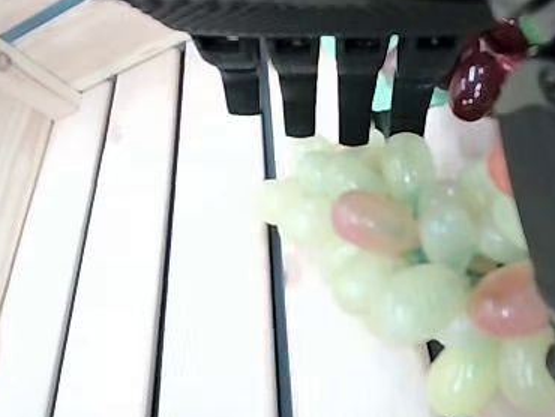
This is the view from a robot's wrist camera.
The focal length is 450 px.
**What's the depth to point (x=492, y=188)?
A) 56.9 cm
B) 28.5 cm
C) 14.3 cm
D) 113.7 cm**
C

**What's the depth to point (x=93, y=134)?
A) 64.3 cm
B) 33.3 cm**
B

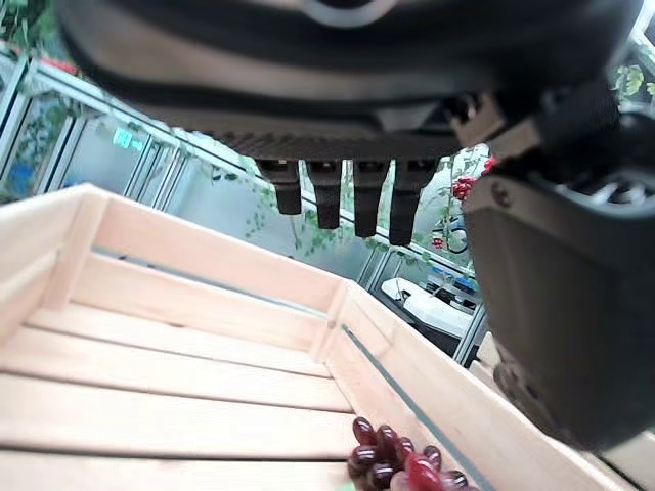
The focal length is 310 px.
**What's the depth to point (x=146, y=312)?
A) 72.7 cm
B) 37.0 cm
C) 142.8 cm**
B

**What's the depth to point (x=365, y=360)?
A) 20.6 cm
B) 11.1 cm
C) 38.2 cm**
C

